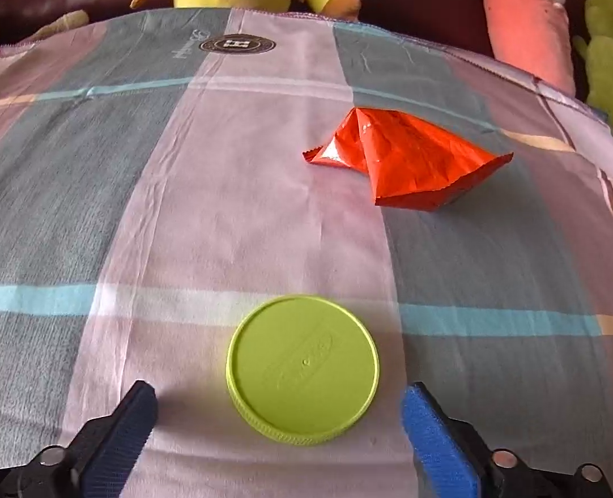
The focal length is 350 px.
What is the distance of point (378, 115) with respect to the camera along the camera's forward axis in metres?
0.177

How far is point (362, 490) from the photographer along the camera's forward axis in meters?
0.099

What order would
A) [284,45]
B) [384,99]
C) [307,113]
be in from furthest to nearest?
[284,45] > [384,99] > [307,113]

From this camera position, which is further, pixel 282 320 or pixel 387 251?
pixel 387 251

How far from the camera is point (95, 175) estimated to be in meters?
0.179

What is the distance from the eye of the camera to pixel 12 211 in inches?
6.12

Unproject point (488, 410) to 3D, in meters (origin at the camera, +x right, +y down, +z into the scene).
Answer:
(0.080, 0.066, 0.124)

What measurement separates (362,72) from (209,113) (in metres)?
0.168

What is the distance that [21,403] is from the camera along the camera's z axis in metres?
0.094

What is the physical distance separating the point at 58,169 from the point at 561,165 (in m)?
0.440

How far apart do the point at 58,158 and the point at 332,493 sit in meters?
0.248

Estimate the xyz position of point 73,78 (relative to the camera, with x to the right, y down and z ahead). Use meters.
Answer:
(-0.228, -0.185, 0.266)

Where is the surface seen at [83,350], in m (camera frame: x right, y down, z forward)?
(-0.089, 0.039, 0.114)

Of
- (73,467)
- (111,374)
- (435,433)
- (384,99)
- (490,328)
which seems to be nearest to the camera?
(73,467)

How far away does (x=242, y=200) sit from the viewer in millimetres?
175

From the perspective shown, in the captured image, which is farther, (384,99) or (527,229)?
(384,99)

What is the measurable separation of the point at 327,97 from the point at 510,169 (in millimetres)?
160

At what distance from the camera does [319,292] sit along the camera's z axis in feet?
0.483

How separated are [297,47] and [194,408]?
0.362 m

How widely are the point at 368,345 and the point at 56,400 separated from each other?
0.404 ft

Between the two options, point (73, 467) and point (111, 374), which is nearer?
point (73, 467)

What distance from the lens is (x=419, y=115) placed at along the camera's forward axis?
27.0cm

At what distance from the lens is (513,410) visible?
0.409ft
